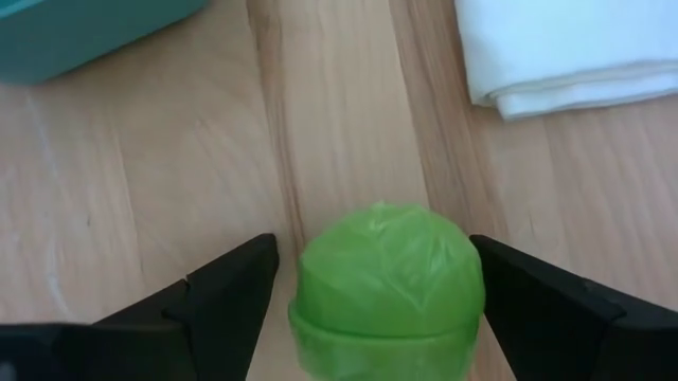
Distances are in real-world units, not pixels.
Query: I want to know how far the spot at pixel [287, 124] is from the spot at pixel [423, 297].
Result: ~5.9 centimeters
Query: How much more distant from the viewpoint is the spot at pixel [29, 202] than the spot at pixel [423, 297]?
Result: ~2.4 centimeters
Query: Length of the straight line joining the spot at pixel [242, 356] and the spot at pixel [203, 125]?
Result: ~6.3 centimeters
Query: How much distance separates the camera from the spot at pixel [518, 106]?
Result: ~9.5 centimeters
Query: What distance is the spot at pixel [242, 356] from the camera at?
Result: ~8.4 centimeters
